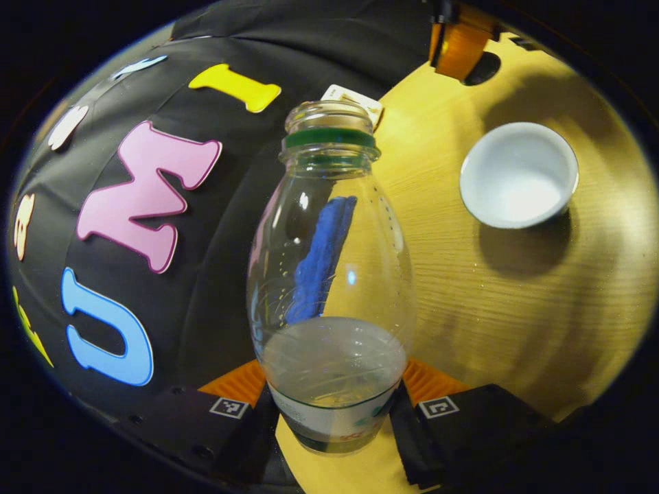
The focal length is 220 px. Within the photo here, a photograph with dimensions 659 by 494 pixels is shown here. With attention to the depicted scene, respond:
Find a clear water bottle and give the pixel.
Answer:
(332, 274)

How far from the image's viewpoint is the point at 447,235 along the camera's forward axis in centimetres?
19.4

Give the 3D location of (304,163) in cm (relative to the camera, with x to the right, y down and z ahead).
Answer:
(-0.9, -3.6, 7.7)

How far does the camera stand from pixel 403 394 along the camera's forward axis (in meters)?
0.076

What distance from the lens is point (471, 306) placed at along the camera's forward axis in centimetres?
14.8

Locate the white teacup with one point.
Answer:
(517,175)

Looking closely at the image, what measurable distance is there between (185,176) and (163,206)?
0.095m

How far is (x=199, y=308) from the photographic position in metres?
0.420

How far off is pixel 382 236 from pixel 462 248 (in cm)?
14.1

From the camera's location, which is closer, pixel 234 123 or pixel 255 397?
pixel 255 397

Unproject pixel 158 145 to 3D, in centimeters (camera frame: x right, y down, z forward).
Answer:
(-42.5, -28.9, 36.4)

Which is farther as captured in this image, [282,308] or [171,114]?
[171,114]

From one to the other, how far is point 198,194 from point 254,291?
1.539 feet

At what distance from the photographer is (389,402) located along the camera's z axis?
0.252 feet

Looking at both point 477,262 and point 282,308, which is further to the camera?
point 477,262

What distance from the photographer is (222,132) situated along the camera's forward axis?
0.452m

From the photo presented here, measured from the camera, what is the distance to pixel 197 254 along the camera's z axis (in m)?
0.425

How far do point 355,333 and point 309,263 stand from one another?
0.033 metres

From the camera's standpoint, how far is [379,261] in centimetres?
7.4
